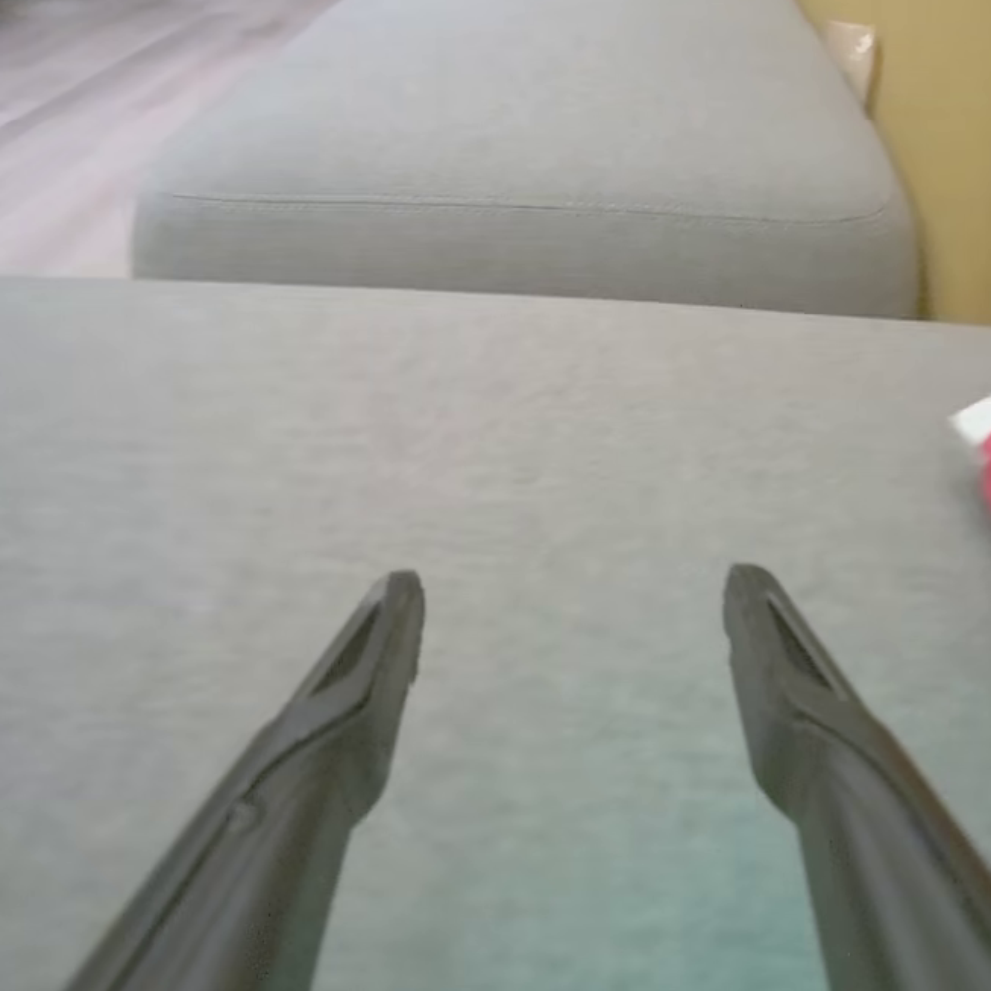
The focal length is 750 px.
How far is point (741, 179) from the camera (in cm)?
48.2
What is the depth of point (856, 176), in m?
0.502
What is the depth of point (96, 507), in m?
0.208
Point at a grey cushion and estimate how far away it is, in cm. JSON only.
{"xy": [557, 120], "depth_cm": 51.3}
